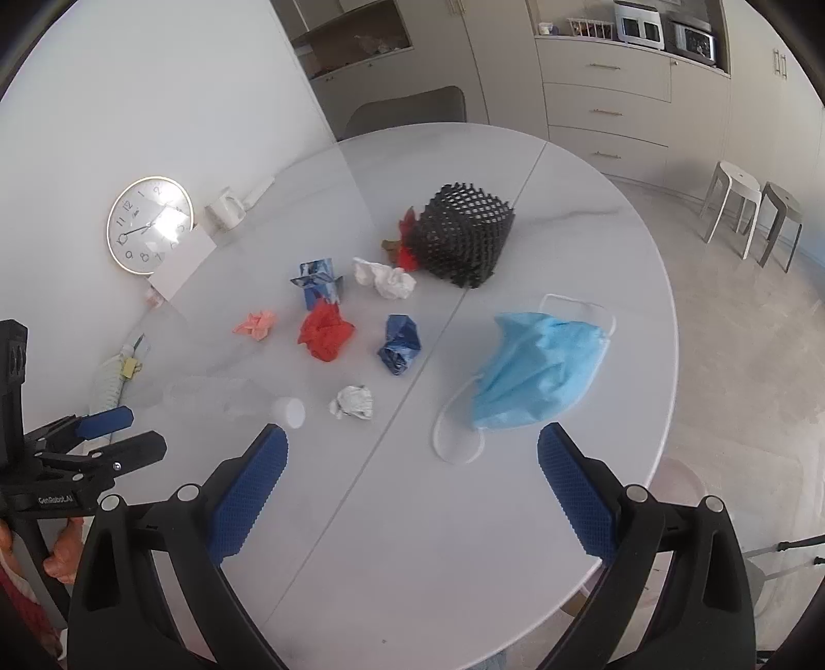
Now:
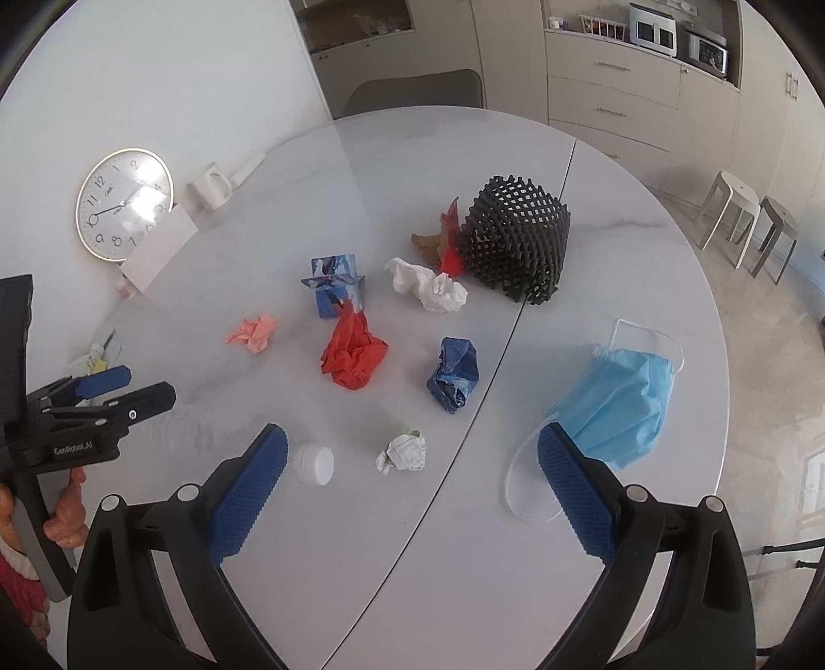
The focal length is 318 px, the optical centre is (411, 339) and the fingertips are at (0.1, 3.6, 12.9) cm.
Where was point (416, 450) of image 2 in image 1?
[360, 398]
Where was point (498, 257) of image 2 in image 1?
[443, 252]
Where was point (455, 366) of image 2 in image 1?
[395, 336]
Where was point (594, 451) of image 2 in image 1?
[502, 400]
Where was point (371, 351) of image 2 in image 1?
[338, 330]
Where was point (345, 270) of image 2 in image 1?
[324, 271]
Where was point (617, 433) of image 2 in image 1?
[519, 382]
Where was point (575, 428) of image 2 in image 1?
[488, 382]
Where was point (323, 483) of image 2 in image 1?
[295, 427]
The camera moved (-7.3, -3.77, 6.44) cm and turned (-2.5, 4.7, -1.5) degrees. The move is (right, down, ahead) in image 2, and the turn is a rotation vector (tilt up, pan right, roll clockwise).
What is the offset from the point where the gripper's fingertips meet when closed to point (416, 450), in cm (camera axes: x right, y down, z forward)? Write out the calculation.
In image 1: (360, 398)
Lens distortion: small
With the camera's turn undone = (360, 398) rotated by (2.5, -4.7, 1.5) degrees = (332, 383)
Disparity in x = 332 - 416 = -84 px
Pixels from centre = 332 - 411 = -79 px
Depth = (focal length * move right - pixels from centre * move ahead) / disparity = (318 * (-7.3) - (-79) * 6.44) / (-84) = (-2321.4 - (-508.76)) / (-84) = -1812.64 / (-84) = 21.6 cm
Right of the camera: about 0.4 cm
Down from the camera: about 7.8 cm
Offset = (right, down, depth) - fingertips = (0.4, 7.8, 21.6) - (0.1, 3.6, 12.9) = (0.3, 4.2, 8.7) cm
Between the fingers? no
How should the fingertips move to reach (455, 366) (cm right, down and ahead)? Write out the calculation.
In image 1: (395, 336)
Lens distortion: small
With the camera's turn undone = (395, 336) rotated by (2.5, -4.7, 1.5) degrees = (369, 321)
Disparity in x = 369 - 455 = -86 px
Pixels from centre = 369 - 411 = -42 px
Depth = (focal length * move right - pixels from centre * move ahead) / disparity = (318 * (-7.3) - (-42) * 6.44) / (-86) = (-2321.4 - (-270.48)) / (-86) = -2050.92 / (-86) = 23.8 cm
Right of the camera = (x - centre x) * depth / focal length = (455 - 411) * 23.8 / 318 = 3.3 cm
Down from the camera = (y - centre y) * depth / focal length = (366 - 339) * 23.8 / 318 = 2.0 cm
Offset = (right, down, depth) - fingertips = (3.3, 2.0, 23.8) - (0.1, 3.6, 12.9) = (3.2, -1.6, 10.9) cm
Between the fingers? no
